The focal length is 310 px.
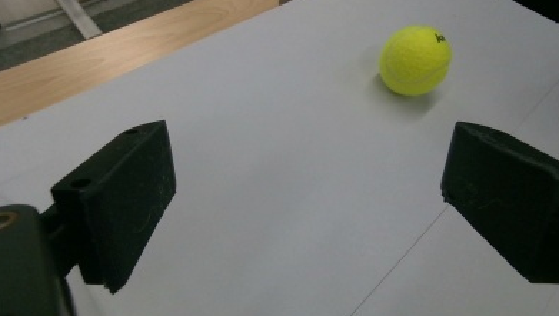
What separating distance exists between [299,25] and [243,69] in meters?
0.105

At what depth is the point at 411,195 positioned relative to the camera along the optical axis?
25.9 centimetres

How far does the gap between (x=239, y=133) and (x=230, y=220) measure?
0.275ft

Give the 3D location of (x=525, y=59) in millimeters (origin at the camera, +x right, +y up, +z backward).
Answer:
(308, 123, -378)

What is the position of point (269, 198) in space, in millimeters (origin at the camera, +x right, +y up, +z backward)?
(-8, -32, -248)

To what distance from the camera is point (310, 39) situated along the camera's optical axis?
1.199ft

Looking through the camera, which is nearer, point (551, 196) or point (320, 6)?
point (551, 196)

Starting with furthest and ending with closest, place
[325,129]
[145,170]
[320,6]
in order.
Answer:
[320,6] → [325,129] → [145,170]

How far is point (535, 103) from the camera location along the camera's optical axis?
0.335 m

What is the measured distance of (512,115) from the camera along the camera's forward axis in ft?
1.055

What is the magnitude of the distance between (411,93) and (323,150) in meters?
0.110

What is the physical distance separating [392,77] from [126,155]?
278 mm

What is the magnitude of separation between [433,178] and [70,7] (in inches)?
67.45

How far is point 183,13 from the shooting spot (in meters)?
0.415

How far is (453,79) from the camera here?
346 mm

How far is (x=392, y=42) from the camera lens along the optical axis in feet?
0.962

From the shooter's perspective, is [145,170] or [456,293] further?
[456,293]

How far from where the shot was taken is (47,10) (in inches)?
57.25

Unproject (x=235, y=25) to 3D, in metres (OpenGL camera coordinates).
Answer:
(-0.052, 0.158, -0.372)

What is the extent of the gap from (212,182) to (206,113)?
0.074 meters

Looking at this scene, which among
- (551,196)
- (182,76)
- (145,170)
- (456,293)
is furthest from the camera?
(182,76)

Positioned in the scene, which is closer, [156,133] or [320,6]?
[156,133]

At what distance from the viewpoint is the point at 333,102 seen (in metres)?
0.312
